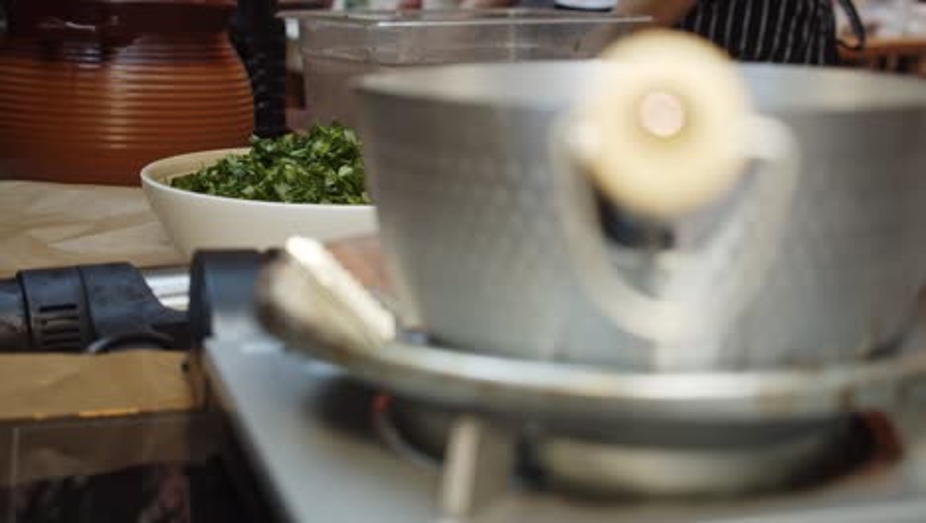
(1) Find the distance between the white ceramic bowl and the camera.
Solution: 1.56 m
